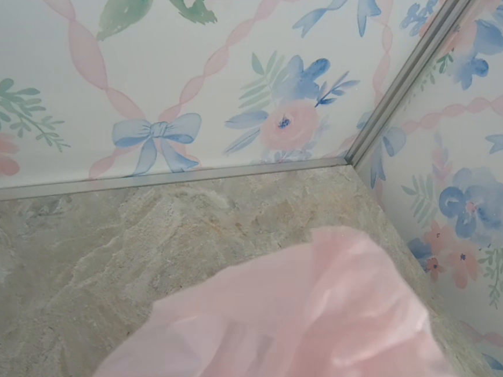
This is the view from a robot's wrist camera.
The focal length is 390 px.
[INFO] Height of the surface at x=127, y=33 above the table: 221 millimetres.
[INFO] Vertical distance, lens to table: 502 millimetres.
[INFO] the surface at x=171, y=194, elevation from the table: 0 millimetres.
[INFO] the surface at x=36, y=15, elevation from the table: 228 millimetres.
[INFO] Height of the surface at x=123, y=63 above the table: 181 millimetres.
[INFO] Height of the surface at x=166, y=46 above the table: 209 millimetres.
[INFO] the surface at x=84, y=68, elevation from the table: 171 millimetres.
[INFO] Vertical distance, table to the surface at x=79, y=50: 193 millimetres.
